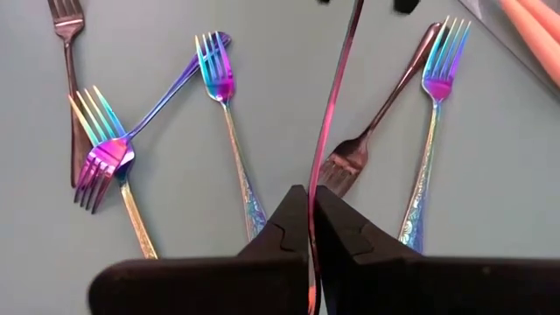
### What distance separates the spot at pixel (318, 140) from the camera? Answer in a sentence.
From where the picture was taken, the spot at pixel (318, 140) is about 8.5 in away.

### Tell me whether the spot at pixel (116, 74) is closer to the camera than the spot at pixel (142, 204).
No

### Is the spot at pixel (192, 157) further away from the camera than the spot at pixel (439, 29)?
No

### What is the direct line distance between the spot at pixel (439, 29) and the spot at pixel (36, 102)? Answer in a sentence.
The distance from the spot at pixel (439, 29) to the spot at pixel (36, 102) is 13.7 in.

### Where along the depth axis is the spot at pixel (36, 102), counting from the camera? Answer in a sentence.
Seen from the camera, the spot at pixel (36, 102) lies at a depth of 9.0 in.

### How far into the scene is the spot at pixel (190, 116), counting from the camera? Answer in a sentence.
Seen from the camera, the spot at pixel (190, 116) lies at a depth of 8.8 in.

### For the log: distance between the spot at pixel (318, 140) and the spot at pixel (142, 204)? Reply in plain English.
Straight-line distance, the spot at pixel (318, 140) to the spot at pixel (142, 204): 5.4 in.

